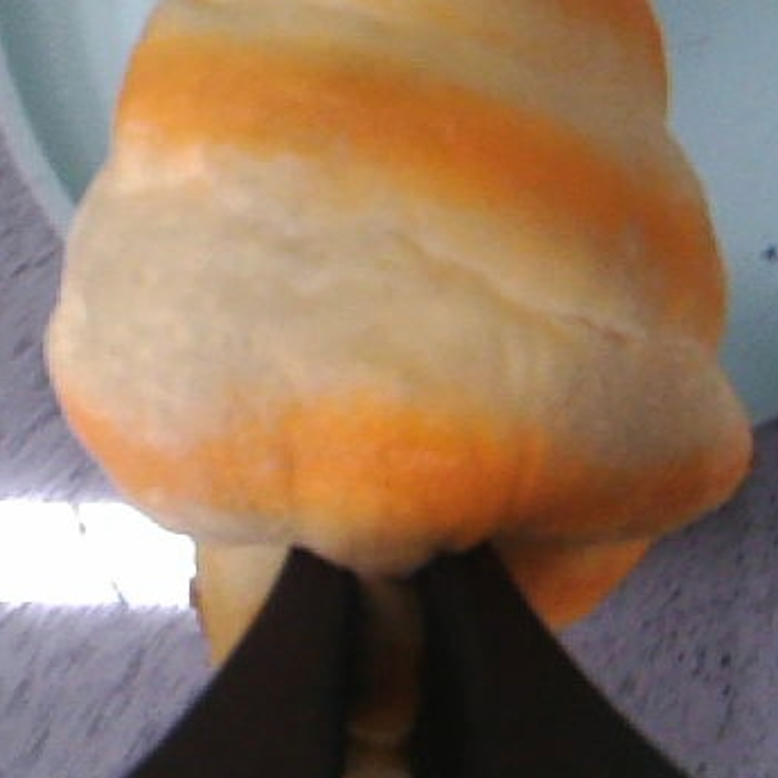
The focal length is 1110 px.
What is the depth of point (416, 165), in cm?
10.5
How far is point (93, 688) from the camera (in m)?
0.229
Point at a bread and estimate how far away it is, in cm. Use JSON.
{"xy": [389, 314], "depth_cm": 10.2}
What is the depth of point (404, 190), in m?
0.105
